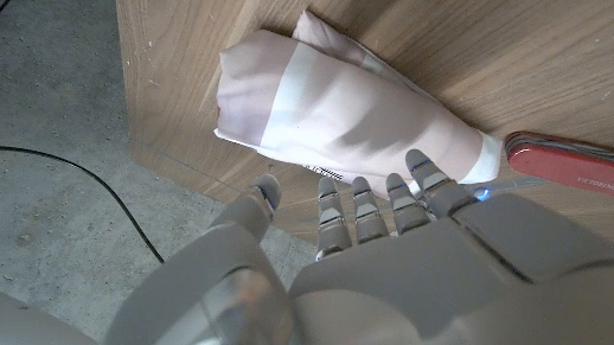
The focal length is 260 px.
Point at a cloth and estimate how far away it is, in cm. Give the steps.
Pixel: (319, 106)
Endpoints: (221, 57), (497, 170)
Size in the image = sqrt((497 - 221)^2 + (170 - 57)^2) = 298 px
Physical size ≈ 27.4 cm
Depth = focal length * physical size / size in the image = 260 * 27.4 / 298 = 23.9 cm
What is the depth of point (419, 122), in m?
0.236
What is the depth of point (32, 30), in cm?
79.8
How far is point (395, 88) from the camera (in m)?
0.236
